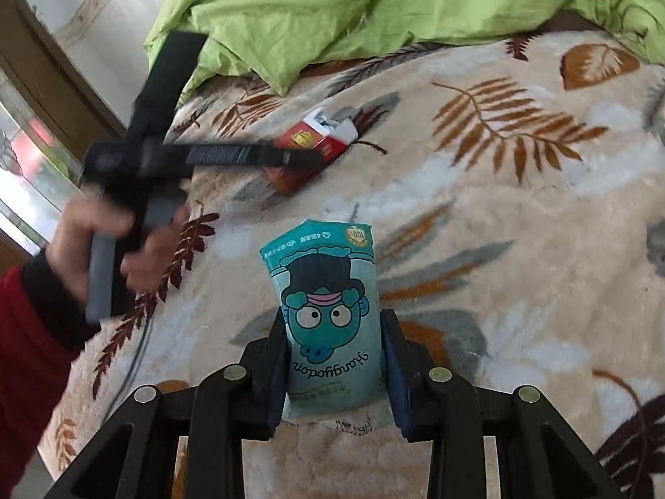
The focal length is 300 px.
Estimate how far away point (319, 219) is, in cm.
22.6
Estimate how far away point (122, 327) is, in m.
0.24
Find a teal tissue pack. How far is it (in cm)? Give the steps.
Position in the image: (321, 265)
Opposite edges: (285, 323), (378, 309)
Size in the image = √((378 - 285)² + (323 - 309)²) = 94 px
Physical size ≈ 3.3 cm
Distance from the camera = focal length × physical size / size in the image = 300 × 3.3 / 94 = 10.5 cm
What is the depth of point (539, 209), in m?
0.15
